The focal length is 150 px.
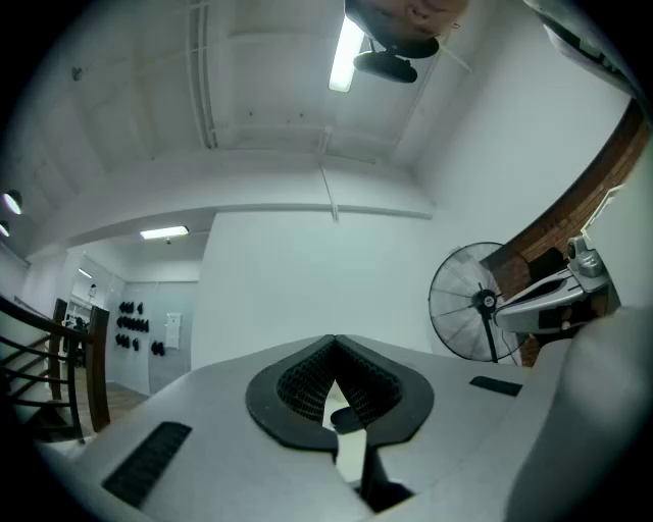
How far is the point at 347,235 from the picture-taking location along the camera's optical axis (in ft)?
4.08

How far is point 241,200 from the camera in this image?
45.54 inches

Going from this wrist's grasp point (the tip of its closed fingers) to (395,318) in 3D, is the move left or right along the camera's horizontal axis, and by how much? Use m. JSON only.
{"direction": "right", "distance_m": 0.446}

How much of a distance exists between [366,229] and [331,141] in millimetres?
1324

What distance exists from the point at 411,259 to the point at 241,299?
1343mm

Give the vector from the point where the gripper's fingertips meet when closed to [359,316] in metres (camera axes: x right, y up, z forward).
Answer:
(0.189, -0.303, 0.820)

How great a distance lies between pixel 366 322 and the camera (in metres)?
0.92

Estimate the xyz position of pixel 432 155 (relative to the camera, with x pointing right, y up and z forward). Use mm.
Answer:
(1405, 1427, 1619)

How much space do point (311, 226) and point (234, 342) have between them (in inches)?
37.82

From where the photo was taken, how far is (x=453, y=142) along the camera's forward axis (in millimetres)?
1268

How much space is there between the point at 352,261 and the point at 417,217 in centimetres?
108.1

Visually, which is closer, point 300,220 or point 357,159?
point 300,220

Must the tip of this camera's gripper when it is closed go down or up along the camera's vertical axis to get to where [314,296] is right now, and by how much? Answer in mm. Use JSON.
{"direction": "down", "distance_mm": 172}

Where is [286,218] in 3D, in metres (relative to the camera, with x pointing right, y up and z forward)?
(-0.345, 0.341, 1.211)

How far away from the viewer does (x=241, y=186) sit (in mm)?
1249

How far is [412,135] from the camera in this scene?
1.57 m

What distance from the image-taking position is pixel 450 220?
1505 mm

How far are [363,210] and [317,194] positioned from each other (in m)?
0.46

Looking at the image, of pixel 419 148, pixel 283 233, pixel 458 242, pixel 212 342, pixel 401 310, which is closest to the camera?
pixel 212 342

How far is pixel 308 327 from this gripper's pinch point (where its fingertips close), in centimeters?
81.8

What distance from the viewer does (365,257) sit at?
1167 mm

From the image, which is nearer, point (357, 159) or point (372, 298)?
point (372, 298)

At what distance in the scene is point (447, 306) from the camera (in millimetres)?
862

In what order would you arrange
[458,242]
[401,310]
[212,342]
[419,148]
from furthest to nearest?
[419,148] > [458,242] > [401,310] > [212,342]

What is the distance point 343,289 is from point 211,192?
1.44 metres

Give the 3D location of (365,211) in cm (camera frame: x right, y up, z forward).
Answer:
(36.0, 47.2, 142.8)

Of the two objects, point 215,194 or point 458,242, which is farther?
point 458,242
